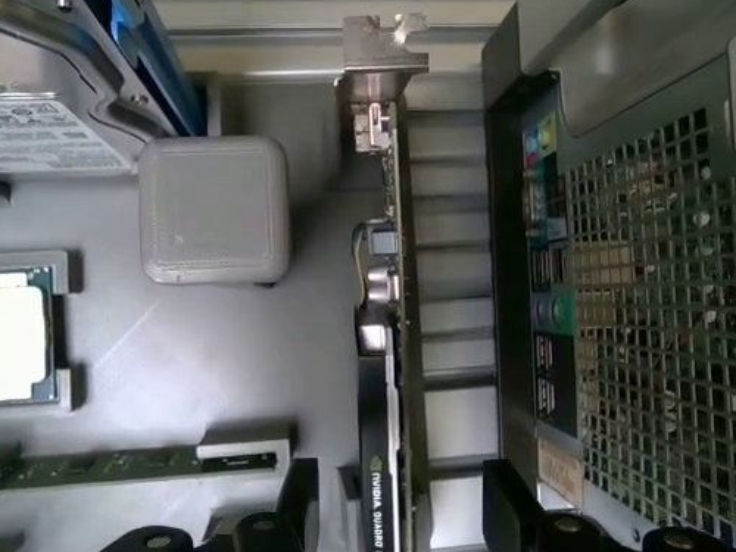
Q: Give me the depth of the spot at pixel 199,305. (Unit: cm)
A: 24.6cm
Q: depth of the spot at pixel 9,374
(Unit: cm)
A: 22.2cm
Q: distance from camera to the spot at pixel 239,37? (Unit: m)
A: 0.257m
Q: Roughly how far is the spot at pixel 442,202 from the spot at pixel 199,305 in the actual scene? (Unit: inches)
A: 4.6in
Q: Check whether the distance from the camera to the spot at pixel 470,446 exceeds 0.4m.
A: no
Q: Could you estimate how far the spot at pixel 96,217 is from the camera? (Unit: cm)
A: 24.1cm
